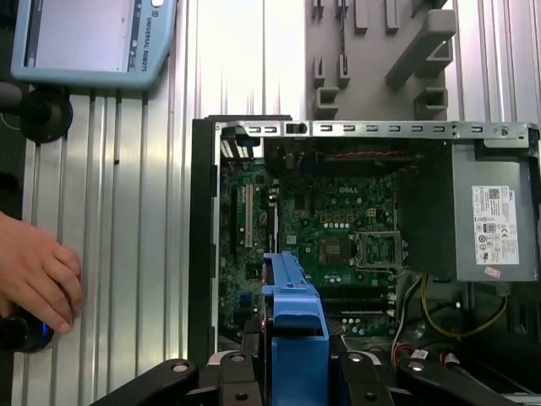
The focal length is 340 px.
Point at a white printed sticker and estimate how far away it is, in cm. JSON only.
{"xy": [494, 211], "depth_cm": 33.1}
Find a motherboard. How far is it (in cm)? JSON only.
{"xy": [335, 222], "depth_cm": 46.8}
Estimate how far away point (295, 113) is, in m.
0.498
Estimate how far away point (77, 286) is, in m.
0.465
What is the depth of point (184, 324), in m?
0.476
